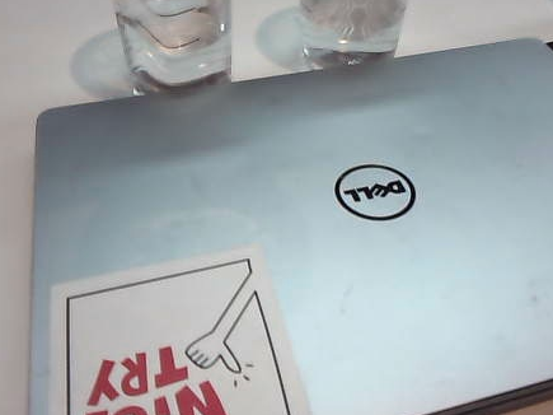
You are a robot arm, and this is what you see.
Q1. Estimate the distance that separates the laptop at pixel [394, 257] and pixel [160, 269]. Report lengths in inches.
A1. I get 4 in.

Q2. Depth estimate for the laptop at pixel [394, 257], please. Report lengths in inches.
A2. Around 10 in.

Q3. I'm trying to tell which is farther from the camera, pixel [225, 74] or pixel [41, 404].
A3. Pixel [225, 74] sits farther back.

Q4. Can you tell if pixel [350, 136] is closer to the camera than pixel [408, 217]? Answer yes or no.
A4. no

